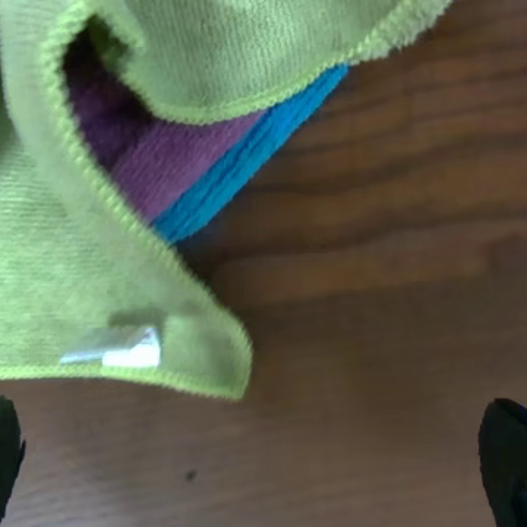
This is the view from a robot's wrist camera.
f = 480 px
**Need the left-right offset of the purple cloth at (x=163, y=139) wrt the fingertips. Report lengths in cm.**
2.5 cm to the left

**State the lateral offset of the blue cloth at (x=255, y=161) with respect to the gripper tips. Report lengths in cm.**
0.4 cm to the right

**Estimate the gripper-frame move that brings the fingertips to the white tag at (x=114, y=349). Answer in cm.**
4.3 cm to the left; 2.2 cm down; 6.0 cm forward

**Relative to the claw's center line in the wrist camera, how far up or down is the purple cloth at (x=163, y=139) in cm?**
4.4 cm up

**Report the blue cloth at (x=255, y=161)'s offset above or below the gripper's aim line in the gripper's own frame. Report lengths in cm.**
3.3 cm up

